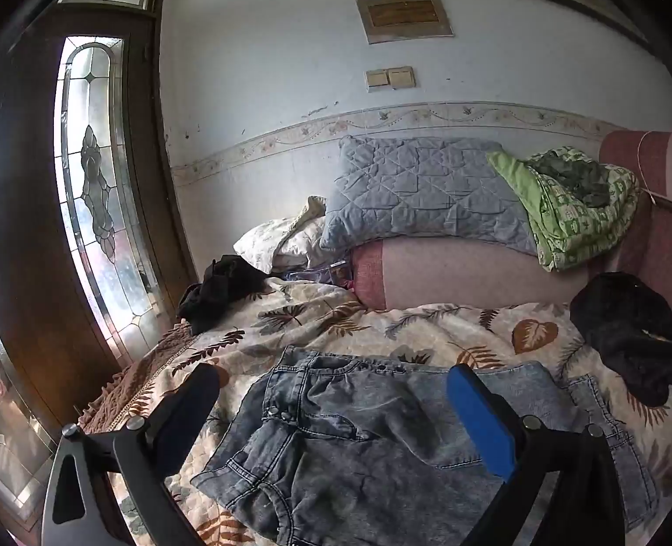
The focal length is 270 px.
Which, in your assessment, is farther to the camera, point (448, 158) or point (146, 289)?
point (146, 289)

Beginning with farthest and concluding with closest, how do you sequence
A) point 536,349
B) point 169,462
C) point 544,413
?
point 536,349 > point 544,413 > point 169,462

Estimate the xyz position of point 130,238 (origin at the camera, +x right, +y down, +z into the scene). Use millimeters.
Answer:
(-859, -158, 880)

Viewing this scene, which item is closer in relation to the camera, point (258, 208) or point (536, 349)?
point (536, 349)

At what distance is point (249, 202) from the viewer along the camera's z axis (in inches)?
44.24

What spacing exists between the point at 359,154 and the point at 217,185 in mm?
707

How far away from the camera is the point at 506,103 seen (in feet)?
2.22

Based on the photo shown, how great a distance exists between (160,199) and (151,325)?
580 mm

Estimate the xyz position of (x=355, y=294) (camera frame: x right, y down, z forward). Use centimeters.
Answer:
(5.9, 6.3, 79.4)

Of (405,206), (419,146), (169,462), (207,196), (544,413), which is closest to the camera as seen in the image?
(169,462)

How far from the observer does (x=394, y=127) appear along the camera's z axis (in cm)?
84.9

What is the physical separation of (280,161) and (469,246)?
792 mm

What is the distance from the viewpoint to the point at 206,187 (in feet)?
3.86

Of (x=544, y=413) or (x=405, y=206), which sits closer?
(x=544, y=413)

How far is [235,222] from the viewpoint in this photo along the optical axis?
1176mm

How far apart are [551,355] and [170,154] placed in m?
1.68

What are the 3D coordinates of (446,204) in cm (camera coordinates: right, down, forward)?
(29.2, -18.5, 65.7)

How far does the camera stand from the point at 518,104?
2.161 feet

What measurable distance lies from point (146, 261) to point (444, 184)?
116.9 centimetres

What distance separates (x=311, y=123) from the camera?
937mm

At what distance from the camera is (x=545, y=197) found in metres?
0.50

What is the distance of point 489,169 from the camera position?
65.2 cm

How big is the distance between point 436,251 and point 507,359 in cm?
33.9
